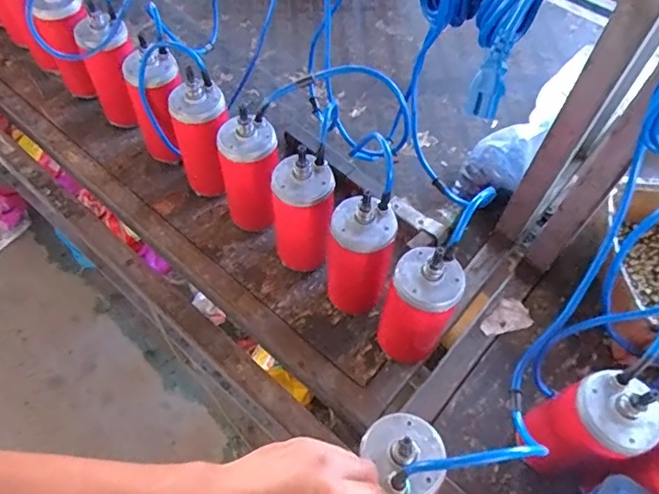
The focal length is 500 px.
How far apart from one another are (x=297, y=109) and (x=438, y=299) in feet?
1.71

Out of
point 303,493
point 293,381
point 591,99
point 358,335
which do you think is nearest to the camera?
point 303,493

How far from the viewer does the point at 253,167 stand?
646mm

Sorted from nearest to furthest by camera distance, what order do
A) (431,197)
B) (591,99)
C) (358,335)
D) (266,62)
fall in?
(591,99), (358,335), (431,197), (266,62)

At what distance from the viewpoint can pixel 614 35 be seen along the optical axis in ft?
1.51

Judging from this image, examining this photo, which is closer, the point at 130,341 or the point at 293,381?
the point at 293,381

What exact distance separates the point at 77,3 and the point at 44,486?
2.422ft

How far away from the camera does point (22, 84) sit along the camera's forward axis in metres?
0.89

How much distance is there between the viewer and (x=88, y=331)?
1.50m

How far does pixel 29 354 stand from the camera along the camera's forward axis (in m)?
1.46

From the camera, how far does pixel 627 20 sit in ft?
1.47

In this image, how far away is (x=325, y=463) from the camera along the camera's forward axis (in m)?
0.38

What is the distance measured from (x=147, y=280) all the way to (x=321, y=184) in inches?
11.98

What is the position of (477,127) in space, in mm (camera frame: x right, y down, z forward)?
(251, -203, 857)

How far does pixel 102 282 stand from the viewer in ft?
5.10

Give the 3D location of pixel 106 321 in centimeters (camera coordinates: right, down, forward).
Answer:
(-67.5, 22.7, 150.6)

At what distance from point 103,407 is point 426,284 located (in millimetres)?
1212

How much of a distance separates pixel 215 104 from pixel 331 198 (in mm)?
211

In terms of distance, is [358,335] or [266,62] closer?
[358,335]

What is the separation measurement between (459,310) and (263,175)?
0.33 m

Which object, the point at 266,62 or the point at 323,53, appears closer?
the point at 323,53

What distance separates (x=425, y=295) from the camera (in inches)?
20.50

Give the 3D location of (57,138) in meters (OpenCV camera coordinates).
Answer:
(-0.467, -0.187, 0.853)
